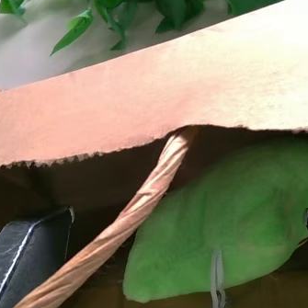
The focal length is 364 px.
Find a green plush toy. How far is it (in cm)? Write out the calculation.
Pixel: (240, 217)
Edges: (194, 180), (271, 271)
Size in pixels = √((271 - 194)² + (271 - 180)²) = 119 px
True size ≈ 4.5 cm
Depth = focal length × true size / size in pixels = 364 × 4.5 / 119 = 13.8 cm
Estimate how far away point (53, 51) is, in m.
0.382
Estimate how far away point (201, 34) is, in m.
0.155
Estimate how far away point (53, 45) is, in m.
0.420
